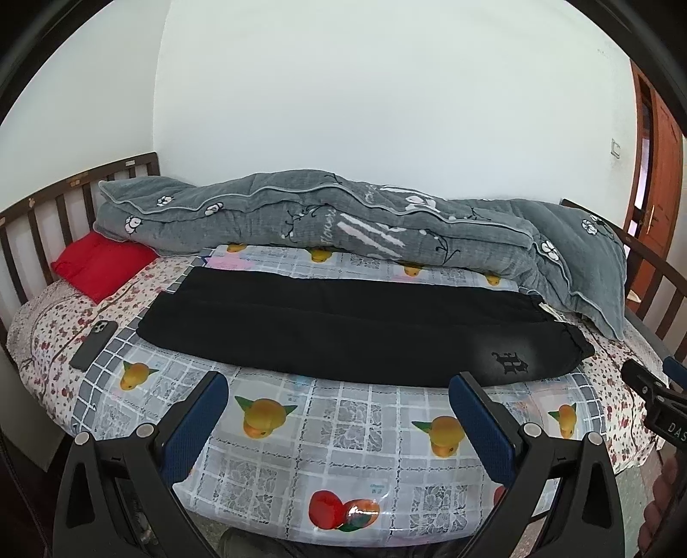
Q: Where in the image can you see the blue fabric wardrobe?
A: blue fabric wardrobe not found
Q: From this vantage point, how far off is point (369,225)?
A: around 65.8 centimeters
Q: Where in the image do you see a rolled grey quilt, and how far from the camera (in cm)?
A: (344,228), 65.6 centimeters
